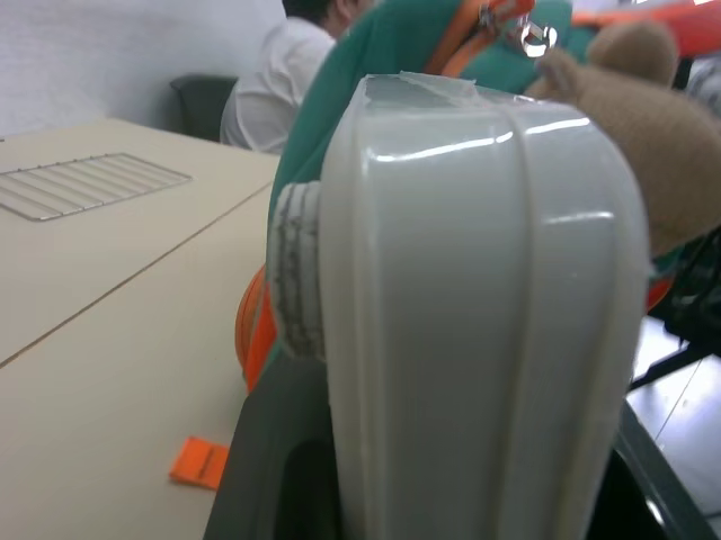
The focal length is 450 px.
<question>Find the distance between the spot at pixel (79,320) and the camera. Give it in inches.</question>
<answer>approx. 12.5 in</answer>
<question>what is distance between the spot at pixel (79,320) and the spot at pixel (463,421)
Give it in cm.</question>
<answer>approx. 33.7 cm</answer>
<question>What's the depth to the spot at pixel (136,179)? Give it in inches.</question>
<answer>approx. 21.6 in</answer>
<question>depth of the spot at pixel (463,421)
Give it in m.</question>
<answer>approx. 0.060 m</answer>
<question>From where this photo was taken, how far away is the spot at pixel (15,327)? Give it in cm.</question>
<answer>approx. 30.0 cm</answer>
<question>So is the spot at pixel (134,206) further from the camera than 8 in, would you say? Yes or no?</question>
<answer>yes</answer>
